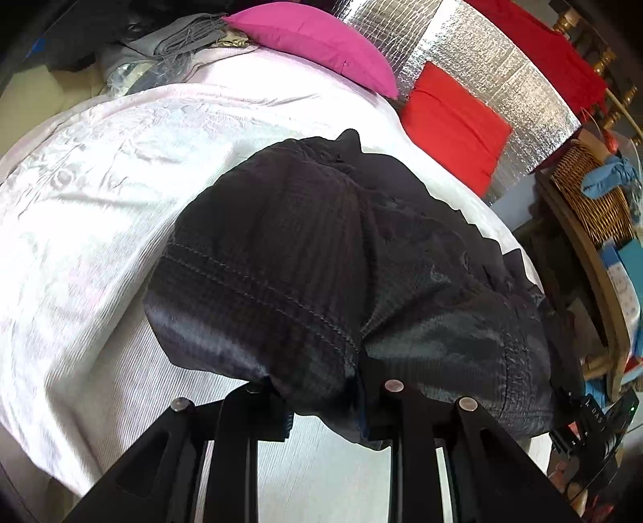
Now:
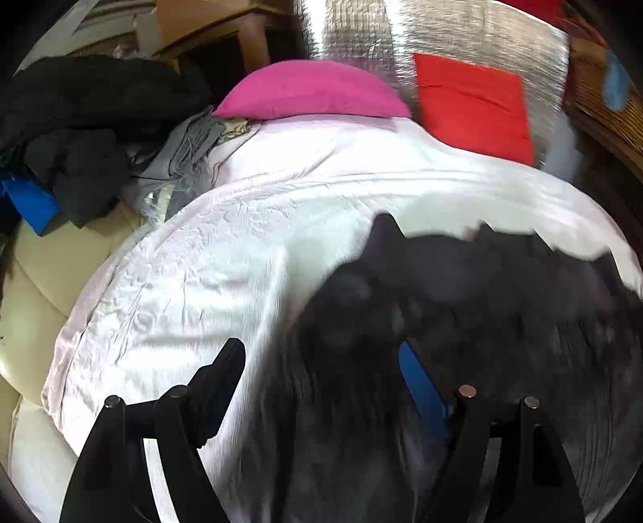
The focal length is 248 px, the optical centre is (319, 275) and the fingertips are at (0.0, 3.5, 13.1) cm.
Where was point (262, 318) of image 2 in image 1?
[180, 198]
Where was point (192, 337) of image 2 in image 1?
[104, 200]
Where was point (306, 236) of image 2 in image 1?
[253, 147]
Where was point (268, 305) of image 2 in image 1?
[192, 189]
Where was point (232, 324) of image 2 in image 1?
[150, 196]
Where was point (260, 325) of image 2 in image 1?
[177, 203]
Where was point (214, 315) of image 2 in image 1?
[134, 184]
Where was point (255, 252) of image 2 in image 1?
[199, 143]
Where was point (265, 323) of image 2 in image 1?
[181, 203]
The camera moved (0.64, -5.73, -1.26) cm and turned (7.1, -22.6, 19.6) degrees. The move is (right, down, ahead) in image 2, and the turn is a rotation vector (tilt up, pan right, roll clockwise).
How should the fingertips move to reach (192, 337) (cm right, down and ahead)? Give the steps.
Match in image 1: (104, 200)
Lens distortion: too large to triangulate
Estimated depth ≈ 24.8 cm
Right of the camera ≈ -14.5 cm
Down from the camera ≈ 7.1 cm
Offset = (right, down, depth) - fingertips = (-14.5, 7.1, 24.8) - (0.0, 3.5, 13.1) = (-14.5, 3.6, 11.7) cm
Between the fingers? no
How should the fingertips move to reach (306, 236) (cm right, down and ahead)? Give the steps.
Match in image 1: (253, 147)
Lens distortion: too large to triangulate
Estimated depth ≈ 33.2 cm
Right of the camera = (x - centre x) × depth / focal length = (306 - 319) × 33.2 / 248 = -1.7 cm
Down from the camera = (y - centre y) × depth / focal length = (236 - 275) × 33.2 / 248 = -5.2 cm
Offset = (right, down, depth) - fingertips = (-1.7, -5.2, 33.2) - (0.0, 3.5, 13.1) = (-1.7, -8.7, 20.1) cm
Between the fingers? no
